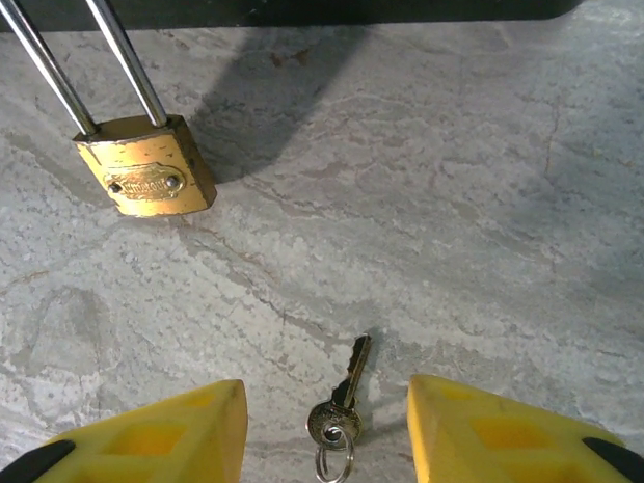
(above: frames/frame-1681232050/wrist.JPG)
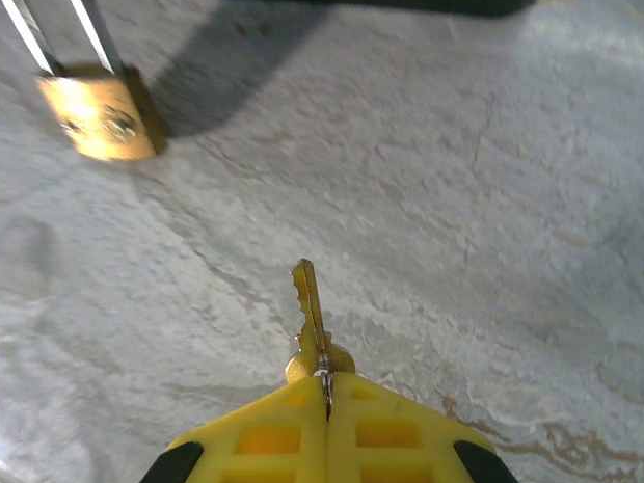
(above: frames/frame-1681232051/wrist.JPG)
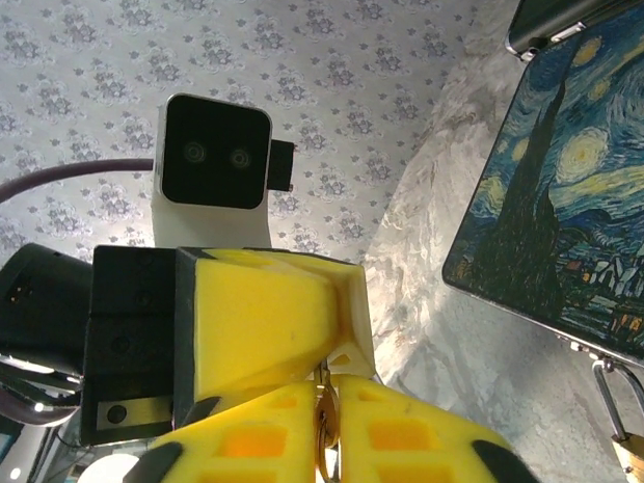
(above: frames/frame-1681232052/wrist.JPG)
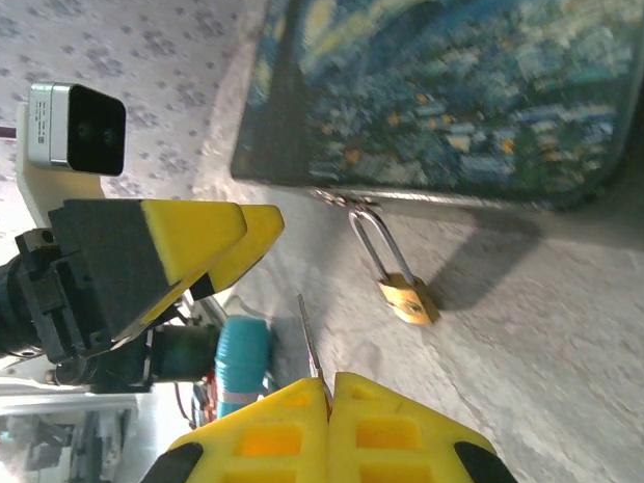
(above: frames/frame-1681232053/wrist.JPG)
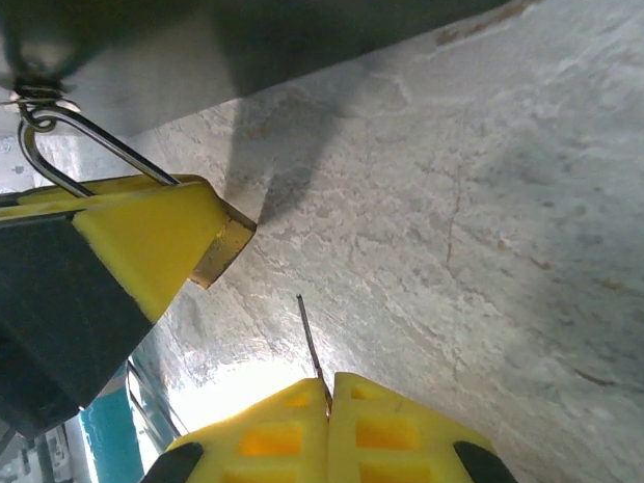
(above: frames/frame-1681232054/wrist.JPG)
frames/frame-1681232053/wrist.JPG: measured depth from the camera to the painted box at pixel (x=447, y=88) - 128 millimeters
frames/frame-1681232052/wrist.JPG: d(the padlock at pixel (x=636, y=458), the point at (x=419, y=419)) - 189 millimeters
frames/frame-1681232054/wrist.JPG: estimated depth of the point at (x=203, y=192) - 125 millimeters
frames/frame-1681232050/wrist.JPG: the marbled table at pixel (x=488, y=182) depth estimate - 109 millimeters
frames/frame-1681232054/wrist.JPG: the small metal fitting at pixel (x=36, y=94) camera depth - 118 millimeters
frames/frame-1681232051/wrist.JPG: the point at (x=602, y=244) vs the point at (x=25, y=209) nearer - the point at (x=602, y=244)
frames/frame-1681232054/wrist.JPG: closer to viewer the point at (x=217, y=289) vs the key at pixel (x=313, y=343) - the key at pixel (x=313, y=343)
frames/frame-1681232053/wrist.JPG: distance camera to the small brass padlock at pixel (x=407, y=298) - 213 millimeters
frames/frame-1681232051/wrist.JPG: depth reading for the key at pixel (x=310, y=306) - 119 millimeters
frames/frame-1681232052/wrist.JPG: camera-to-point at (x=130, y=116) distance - 649 millimeters
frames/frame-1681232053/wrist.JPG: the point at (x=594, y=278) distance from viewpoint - 161 millimeters
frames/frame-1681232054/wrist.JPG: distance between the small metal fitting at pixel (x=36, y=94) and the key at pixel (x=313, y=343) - 111 millimeters
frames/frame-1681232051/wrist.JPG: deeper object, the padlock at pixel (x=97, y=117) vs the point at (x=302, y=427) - the padlock at pixel (x=97, y=117)
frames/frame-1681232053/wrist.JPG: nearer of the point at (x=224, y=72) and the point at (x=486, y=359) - the point at (x=486, y=359)
